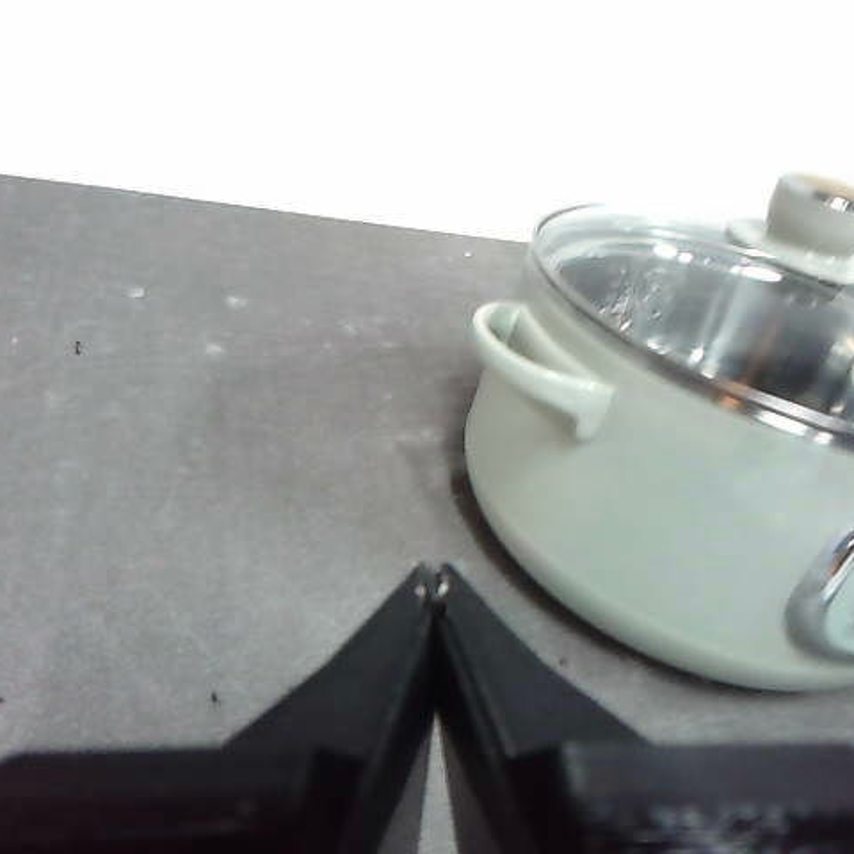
side offset from the fingertips to the pot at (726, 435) = right 10 cm
end effector to the lid axial = 34 cm
the lid horizontal side vs hand = right
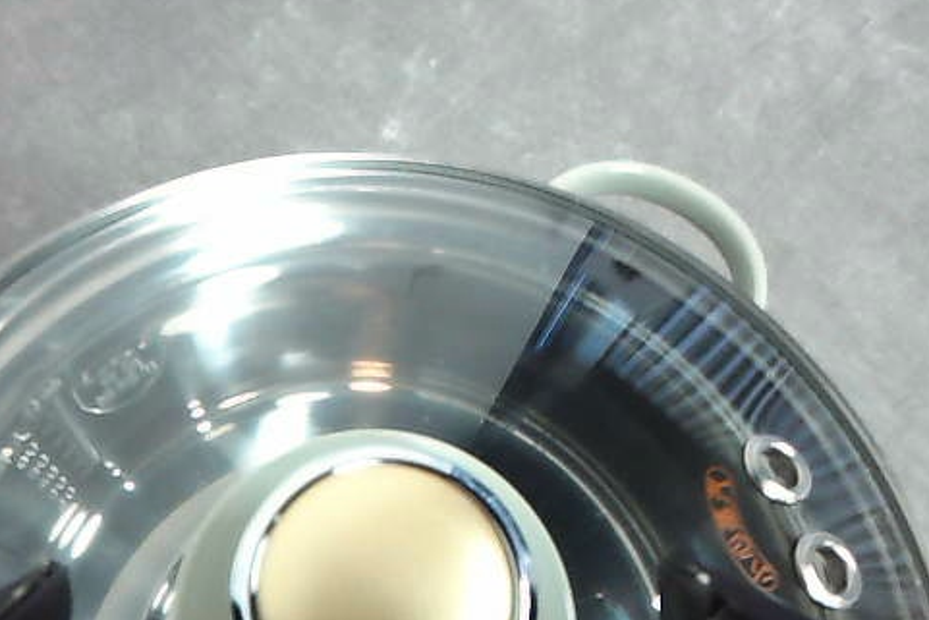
side offset from the fingertips to the lid at (603, 412) = right 7 cm
end effector to the lid at (603, 412) axial = 11 cm
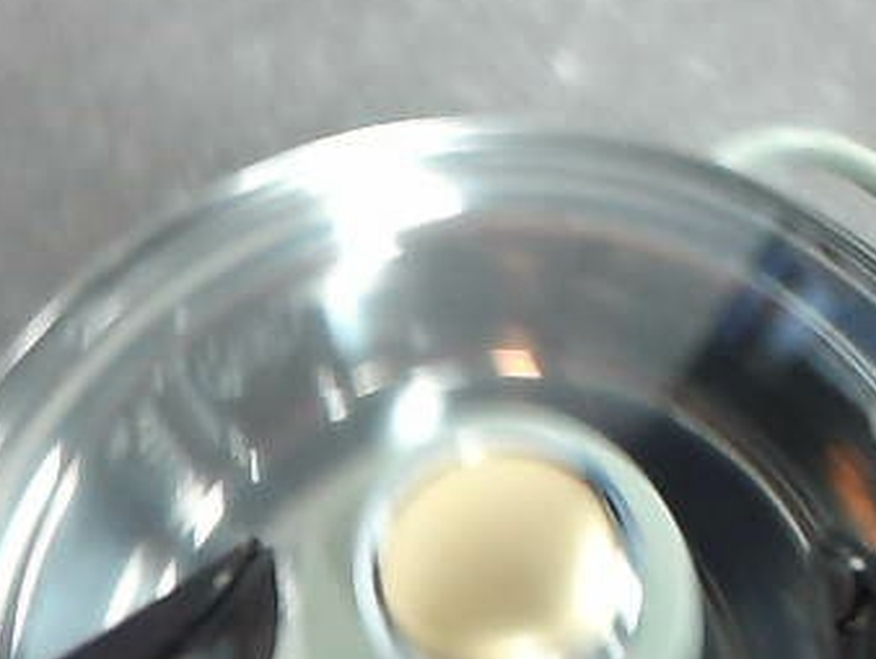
end effector to the lid at (579, 530) axial = 5 cm
